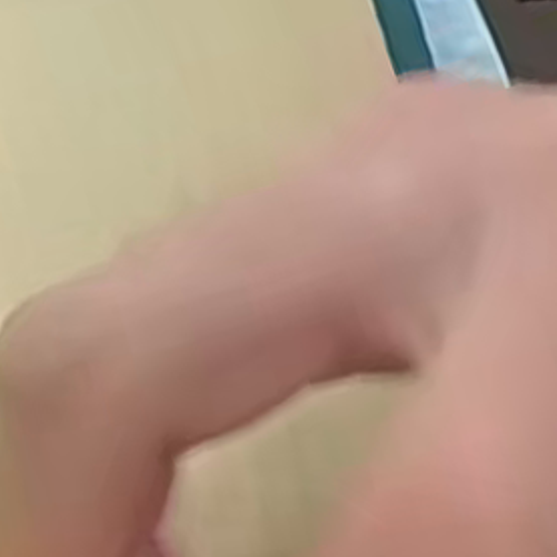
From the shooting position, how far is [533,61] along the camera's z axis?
0.541 meters

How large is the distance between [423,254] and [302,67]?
17.6 centimetres

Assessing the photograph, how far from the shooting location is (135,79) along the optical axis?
11.78 inches

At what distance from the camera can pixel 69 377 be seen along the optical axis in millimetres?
124

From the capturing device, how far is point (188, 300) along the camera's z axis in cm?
12.8

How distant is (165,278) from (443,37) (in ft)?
0.638

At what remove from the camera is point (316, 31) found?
12.20 inches

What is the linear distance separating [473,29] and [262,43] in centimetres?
4.9

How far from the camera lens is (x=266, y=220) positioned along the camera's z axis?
136mm

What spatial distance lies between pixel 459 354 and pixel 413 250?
0.016 metres

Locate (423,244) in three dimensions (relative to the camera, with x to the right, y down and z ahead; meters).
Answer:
(0.015, -0.004, 0.136)

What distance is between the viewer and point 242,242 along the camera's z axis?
0.133m

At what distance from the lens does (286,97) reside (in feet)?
0.997

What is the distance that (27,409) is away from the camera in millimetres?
123

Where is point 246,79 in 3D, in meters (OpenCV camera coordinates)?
(-0.007, -0.046, 0.304)

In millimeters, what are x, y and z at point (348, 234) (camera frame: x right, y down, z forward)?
(7, -5, 136)
